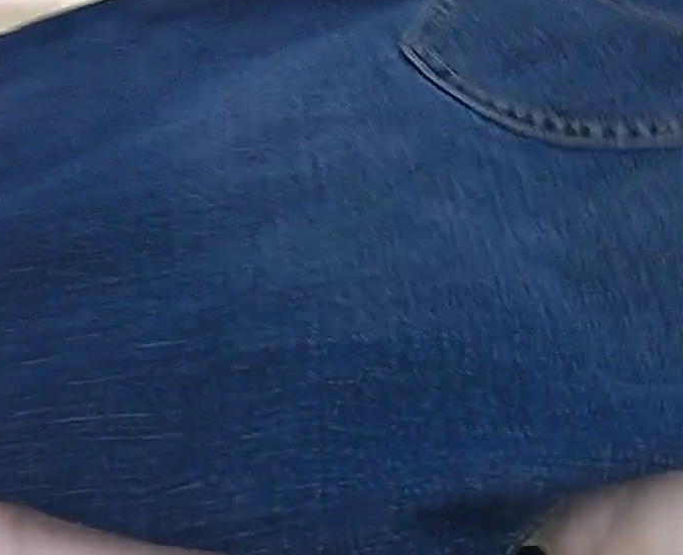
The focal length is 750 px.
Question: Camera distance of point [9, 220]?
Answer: About 20.2 cm.

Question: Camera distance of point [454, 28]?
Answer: About 20.4 cm.

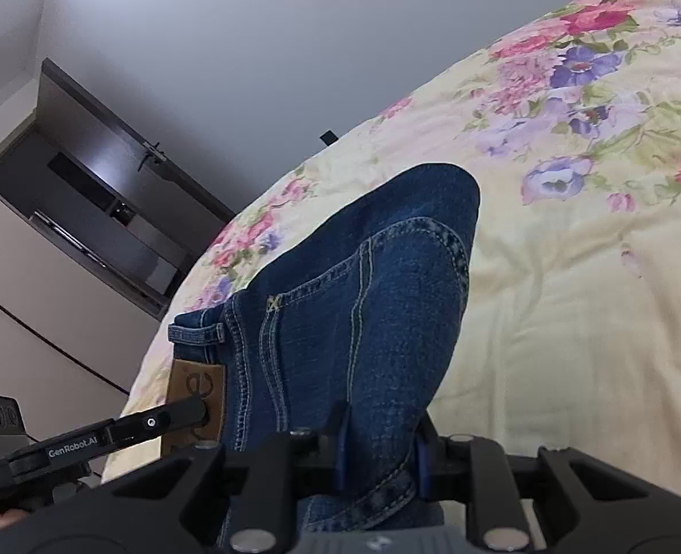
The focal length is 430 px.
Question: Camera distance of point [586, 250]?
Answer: About 30.5 cm.

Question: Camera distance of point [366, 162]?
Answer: About 75.8 cm.

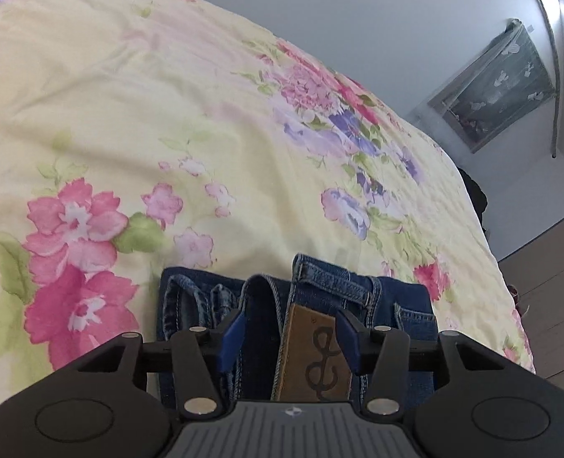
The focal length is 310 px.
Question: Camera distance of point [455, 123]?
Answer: About 208.1 cm.

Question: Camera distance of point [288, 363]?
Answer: About 15.1 cm.

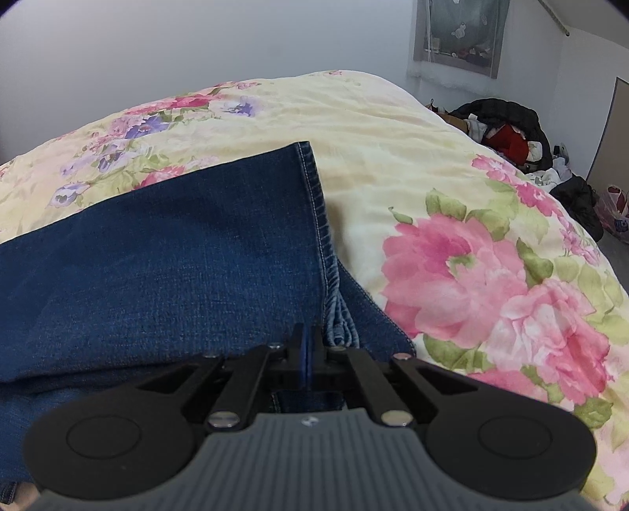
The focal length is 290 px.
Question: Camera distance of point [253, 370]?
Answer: About 8.0 cm.

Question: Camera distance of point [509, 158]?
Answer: About 147.4 cm.

